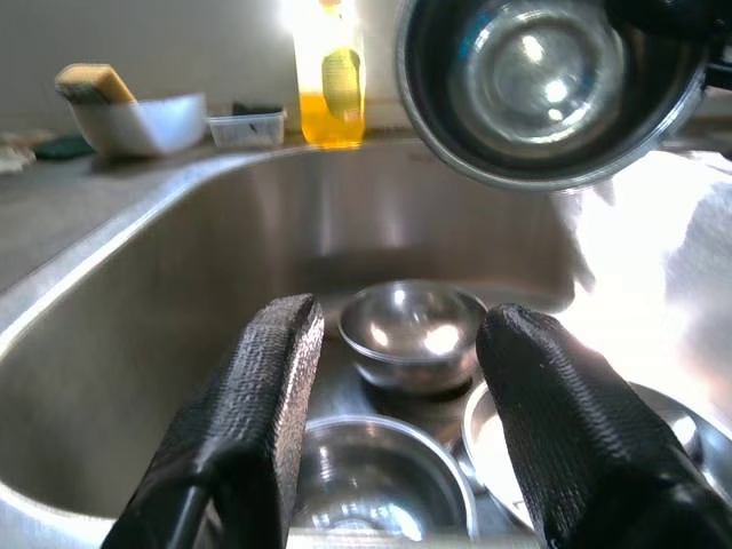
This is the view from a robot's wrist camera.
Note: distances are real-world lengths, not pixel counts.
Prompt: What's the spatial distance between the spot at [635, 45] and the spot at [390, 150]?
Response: 301 millimeters

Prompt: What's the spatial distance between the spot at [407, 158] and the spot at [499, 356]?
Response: 428 millimeters

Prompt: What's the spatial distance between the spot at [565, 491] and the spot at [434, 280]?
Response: 480 millimeters

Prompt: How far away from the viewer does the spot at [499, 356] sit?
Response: 91 millimeters

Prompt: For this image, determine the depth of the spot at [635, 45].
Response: 210 millimeters

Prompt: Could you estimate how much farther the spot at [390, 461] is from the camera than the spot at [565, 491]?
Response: 264 millimeters

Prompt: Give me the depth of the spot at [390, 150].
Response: 493 millimeters

